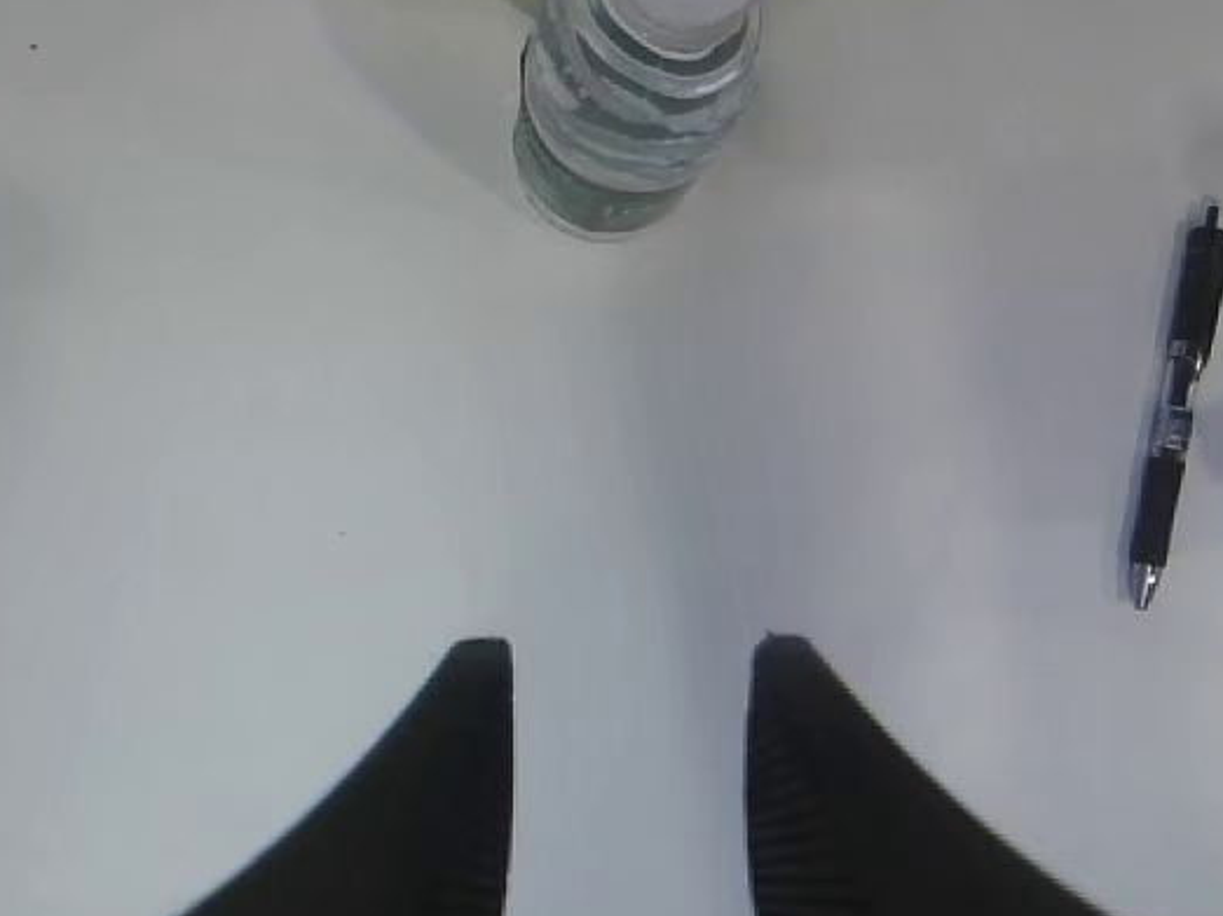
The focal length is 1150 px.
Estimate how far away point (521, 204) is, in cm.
39.4
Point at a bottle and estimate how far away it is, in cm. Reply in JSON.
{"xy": [638, 59], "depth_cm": 25.8}
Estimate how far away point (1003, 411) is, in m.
0.412
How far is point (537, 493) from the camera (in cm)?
39.0
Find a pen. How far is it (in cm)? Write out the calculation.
Pixel: (1210, 251)
Edges: (1138, 607), (1218, 207)
Size in pixels = sqrt((1218 - 1138)**2 + (607 - 207)**2) = 408 px
True size ~ 14.8 cm
Depth = focal length * true size / size in pixels = 1150 * 14.8 / 408 = 41.7 cm
